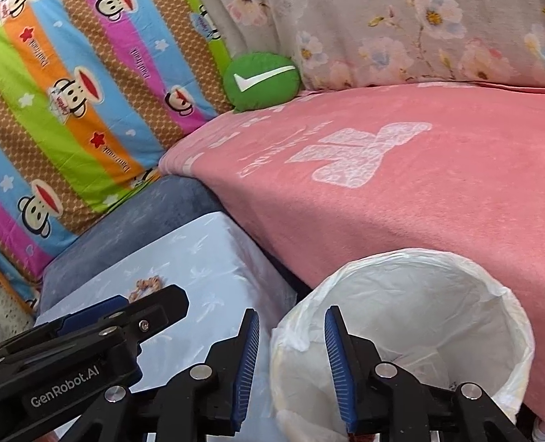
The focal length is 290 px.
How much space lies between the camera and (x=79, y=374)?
0.063 metres

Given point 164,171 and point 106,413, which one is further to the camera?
point 164,171

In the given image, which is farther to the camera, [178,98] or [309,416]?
[178,98]

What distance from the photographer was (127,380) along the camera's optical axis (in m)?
0.076

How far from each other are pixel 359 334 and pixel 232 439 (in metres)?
0.217

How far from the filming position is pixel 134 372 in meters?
0.078

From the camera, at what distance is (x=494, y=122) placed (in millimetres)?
410

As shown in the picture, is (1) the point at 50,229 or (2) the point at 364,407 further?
(1) the point at 50,229

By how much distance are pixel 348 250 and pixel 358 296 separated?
0.099 meters

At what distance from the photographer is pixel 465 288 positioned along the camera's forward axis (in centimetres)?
25.0

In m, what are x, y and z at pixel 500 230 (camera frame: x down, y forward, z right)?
(0.004, 0.234, 0.240)

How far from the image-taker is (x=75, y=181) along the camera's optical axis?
916 millimetres

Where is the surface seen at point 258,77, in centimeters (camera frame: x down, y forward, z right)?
(-64.9, 117.8, -7.2)

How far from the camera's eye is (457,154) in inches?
14.72

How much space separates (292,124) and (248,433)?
77.1 centimetres

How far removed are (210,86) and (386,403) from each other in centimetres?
137.3

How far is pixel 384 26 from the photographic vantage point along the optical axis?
0.716m

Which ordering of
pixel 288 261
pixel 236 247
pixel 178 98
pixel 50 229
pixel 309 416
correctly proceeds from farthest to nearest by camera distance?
pixel 178 98, pixel 50 229, pixel 288 261, pixel 236 247, pixel 309 416

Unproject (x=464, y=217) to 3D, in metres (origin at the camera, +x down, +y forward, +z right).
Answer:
(-0.009, 0.272, 0.216)

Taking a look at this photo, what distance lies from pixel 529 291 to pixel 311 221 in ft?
1.102

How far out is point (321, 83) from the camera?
1.124 m

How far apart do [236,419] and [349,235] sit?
0.355 meters

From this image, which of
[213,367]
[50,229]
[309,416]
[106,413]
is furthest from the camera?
[50,229]
